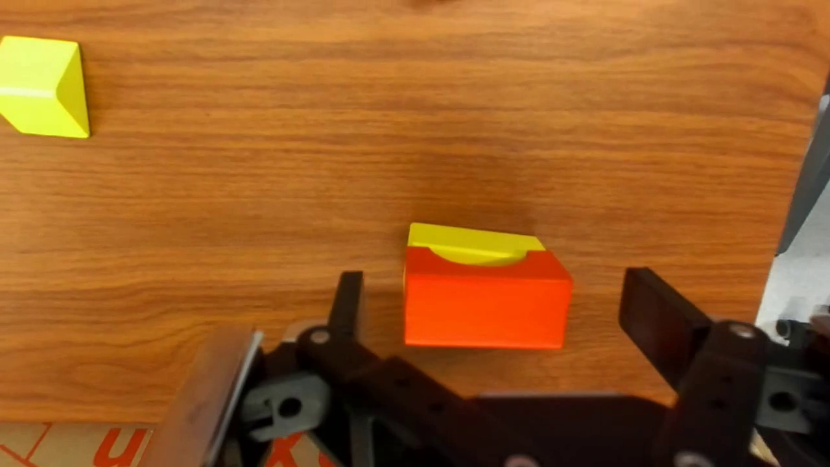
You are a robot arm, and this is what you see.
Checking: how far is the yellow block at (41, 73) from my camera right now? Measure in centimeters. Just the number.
18.8

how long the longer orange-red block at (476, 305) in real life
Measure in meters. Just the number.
0.065

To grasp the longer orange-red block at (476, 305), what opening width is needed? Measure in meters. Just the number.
0.033

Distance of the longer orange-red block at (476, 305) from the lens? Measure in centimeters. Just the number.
18.8

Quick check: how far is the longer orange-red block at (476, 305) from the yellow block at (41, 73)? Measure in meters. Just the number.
0.195

